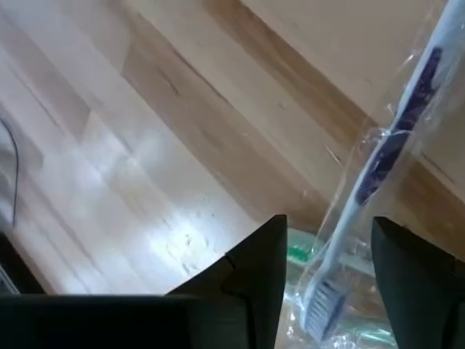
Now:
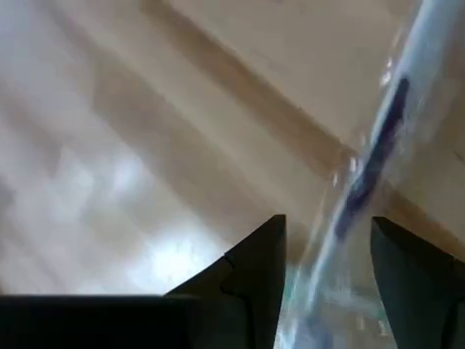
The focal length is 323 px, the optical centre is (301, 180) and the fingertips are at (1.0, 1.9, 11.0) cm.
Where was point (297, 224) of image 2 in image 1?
[318, 190]
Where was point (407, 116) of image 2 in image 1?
[435, 89]
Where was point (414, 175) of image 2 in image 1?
[437, 146]
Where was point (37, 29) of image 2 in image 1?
out of view
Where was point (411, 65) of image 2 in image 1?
[443, 38]
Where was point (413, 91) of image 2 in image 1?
[443, 64]
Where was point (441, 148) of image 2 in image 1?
out of view
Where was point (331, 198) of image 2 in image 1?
[353, 166]
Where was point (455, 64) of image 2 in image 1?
out of view
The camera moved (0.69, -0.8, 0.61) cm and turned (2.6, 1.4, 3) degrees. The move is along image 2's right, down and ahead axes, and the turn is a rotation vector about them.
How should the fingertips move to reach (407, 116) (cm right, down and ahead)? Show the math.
Same point in image 1: (435, 89)
Lens distortion: small
Without the rotation = (435, 89) rotated by (-2.6, -1.4, -3) degrees = (420, 99)
Disparity in y = 99 − 116 = -17 px
Pixels from centre = 99 − 180 = -81 px
Depth = (focal length × move down − pixels from centre × move ahead) ÷ disparity = (323 × (-0.8) − (-81) × 0.61) ÷ (-17) = (-258.4 − (-49.41)) ÷ (-17) = -208.99 ÷ (-17) = 12.3 cm
Right of the camera = (x − centre x) × depth ÷ focal length = (407 − 301) × 12.3 ÷ 323 = 4.0 cm
Down from the camera = (y − centre y) × depth ÷ focal length = (116 − 180) × 12.3 ÷ 323 = -2.4 cm
From the fingertips = (right, down, depth) − fingertips = (4.0, -2.4, 12.3) − (1.0, 1.9, 11.0) = (3.0, -4.3, 1.3) cm
Is that point where the fingertips would close? no
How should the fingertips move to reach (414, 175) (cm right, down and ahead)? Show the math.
Same point in image 1: (437, 146)
Lens distortion: small
Without the rotation = (437, 146) rotated by (-2.6, -1.4, -3) degrees = (426, 154)
Disparity in y = 154 − 175 = -21 px
Pixels from centre = 154 − 180 = -26 px
Depth = (focal length × move down − pixels from centre × move ahead) ÷ disparity = (323 × (-0.8) − (-26) × 0.61) ÷ (-21) = (-258.4 − (-15.86)) ÷ (-21) = -242.54 ÷ (-21) = 11.5 cm
Right of the camera = (x − centre x) × depth ÷ focal length = (414 − 301) × 11.5 ÷ 323 = 4.0 cm
Down from the camera = (y − centre y) × depth ÷ focal length = (175 − 180) × 11.5 ÷ 323 = -0.2 cm
From the fingertips = (right, down, depth) − fingertips = (4.0, -0.2, 11.5) − (1.0, 1.9, 11.0) = (3.0, -2.1, 0.5) cm
Is that point where the fingertips would close? maybe
